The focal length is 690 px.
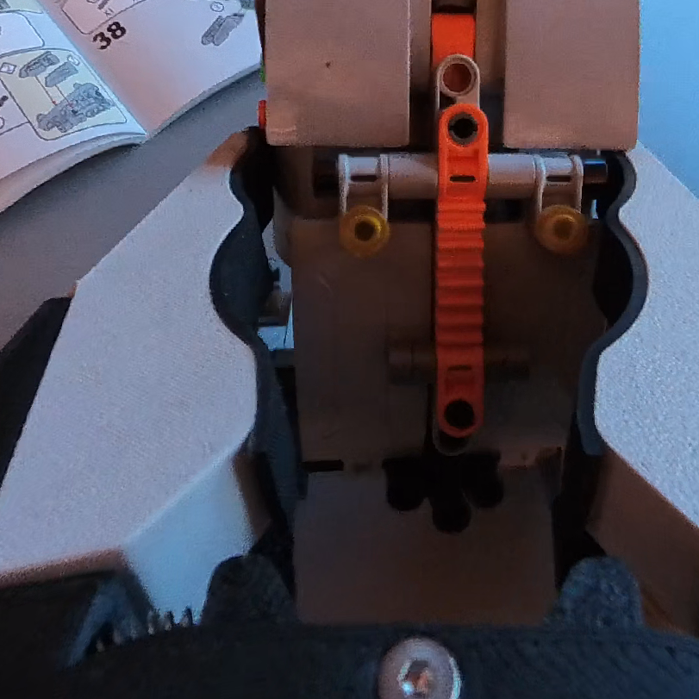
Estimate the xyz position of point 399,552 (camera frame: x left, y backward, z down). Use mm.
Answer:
(-18, -228, 58)

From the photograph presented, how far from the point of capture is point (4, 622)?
6.8 cm

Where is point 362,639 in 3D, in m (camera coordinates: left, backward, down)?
(-0.002, -0.059, 0.021)

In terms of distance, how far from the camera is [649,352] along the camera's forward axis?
8.0cm

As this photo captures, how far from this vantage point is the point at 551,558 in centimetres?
23.0

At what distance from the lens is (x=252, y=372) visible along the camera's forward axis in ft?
0.277

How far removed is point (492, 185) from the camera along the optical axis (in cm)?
11.0

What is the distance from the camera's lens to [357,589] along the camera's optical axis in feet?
0.740

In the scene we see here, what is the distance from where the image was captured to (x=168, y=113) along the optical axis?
25.4cm

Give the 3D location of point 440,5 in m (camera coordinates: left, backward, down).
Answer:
(-0.016, -0.108, -0.059)

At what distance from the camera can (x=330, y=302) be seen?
0.122 m

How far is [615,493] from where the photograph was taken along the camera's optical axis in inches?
2.81
